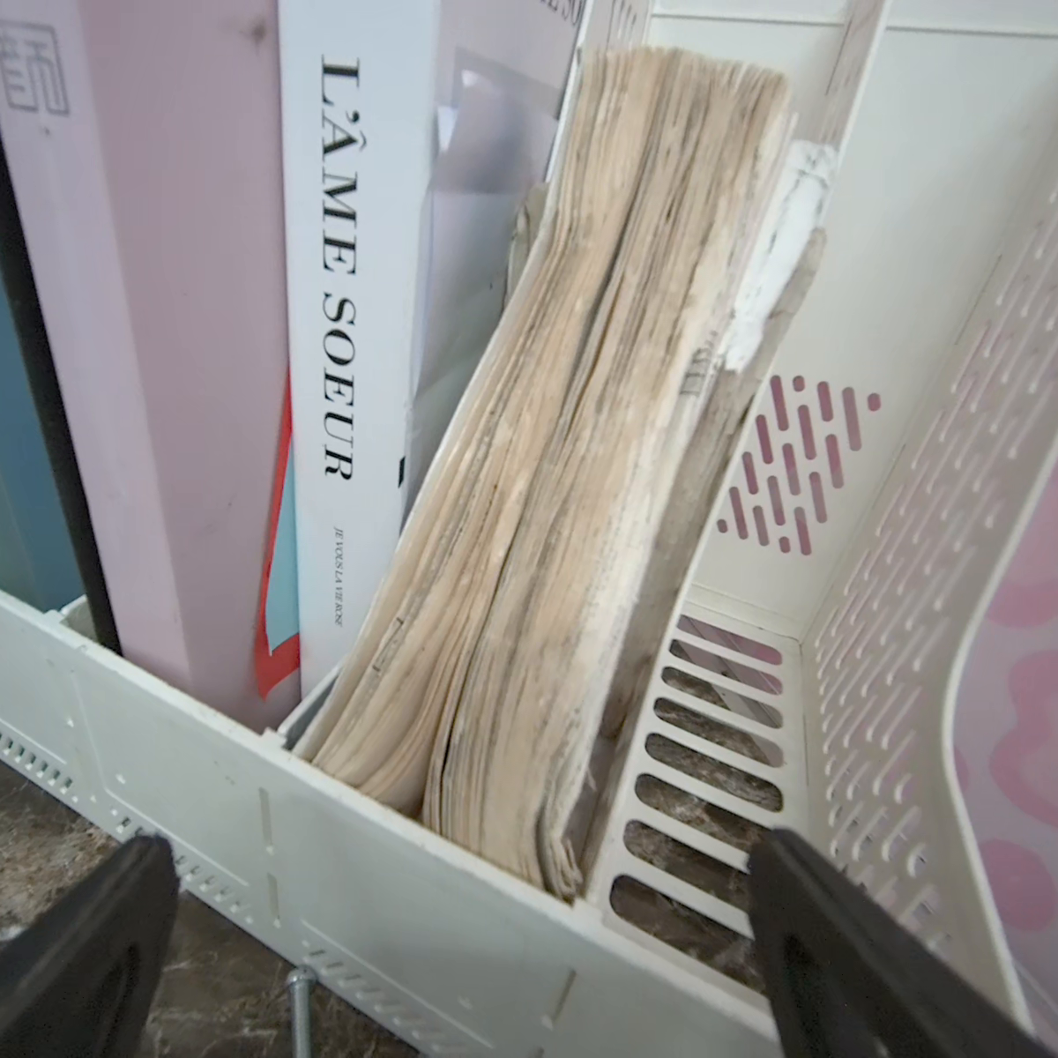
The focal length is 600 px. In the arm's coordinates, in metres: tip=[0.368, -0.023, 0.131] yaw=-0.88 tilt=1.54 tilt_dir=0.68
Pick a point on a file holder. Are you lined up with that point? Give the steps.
File holder: pixel (181, 759)
Spot straight below the gripper: below the image
Gap right in the image ~ -0.071 m
Gap up in the image ~ 0.055 m
Image right, in the arm's axes = (cos(yaw), sin(yaw)) = (cos(-0.88), sin(-0.88)) = (0.637, -0.771)
Image up, in the arm's axes = (-sin(yaw), cos(yaw)) = (0.771, 0.637)
Move = gap right * image right + gap up * image up = -0.071 * (0.637, -0.771) + 0.055 * (0.771, 0.637) = (-0.003, 0.090) m
Target = tip + move = (0.368, -0.023) + (-0.003, 0.090) = (0.365, 0.067) m
Distance to move = sqrt((-0.003)**2 + 0.090**2) = 0.090 m
Lined up (within 0.02 m)? 0.090 >= 0.02, so no
